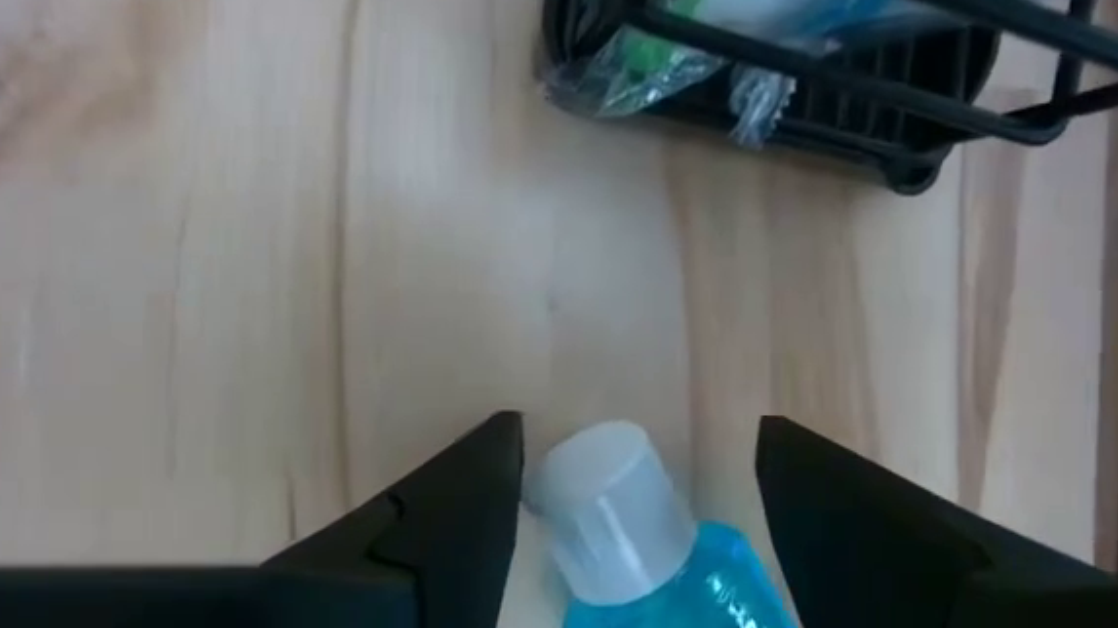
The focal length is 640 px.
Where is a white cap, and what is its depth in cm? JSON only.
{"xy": [603, 496], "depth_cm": 10.4}
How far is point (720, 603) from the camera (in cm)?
10.8
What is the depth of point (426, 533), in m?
0.066
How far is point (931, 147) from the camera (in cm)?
11.1
